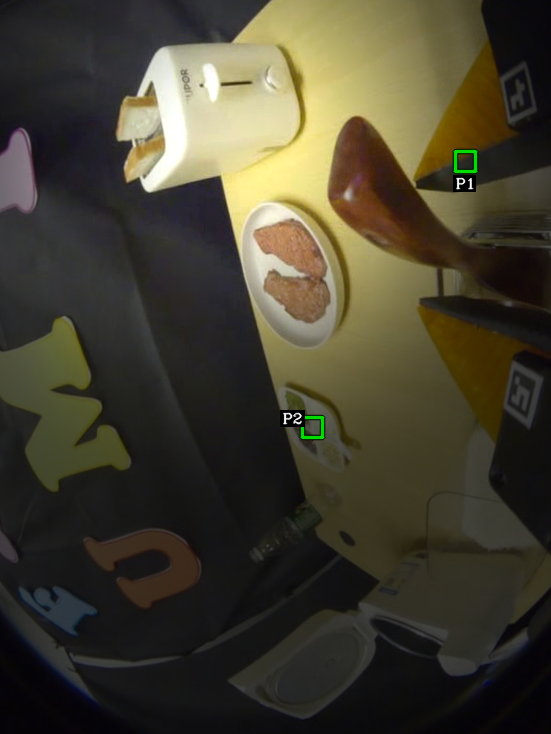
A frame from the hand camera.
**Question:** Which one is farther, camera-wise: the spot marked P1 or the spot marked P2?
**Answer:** The spot marked P2.

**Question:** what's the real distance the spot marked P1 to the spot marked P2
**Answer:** 56.1 cm.

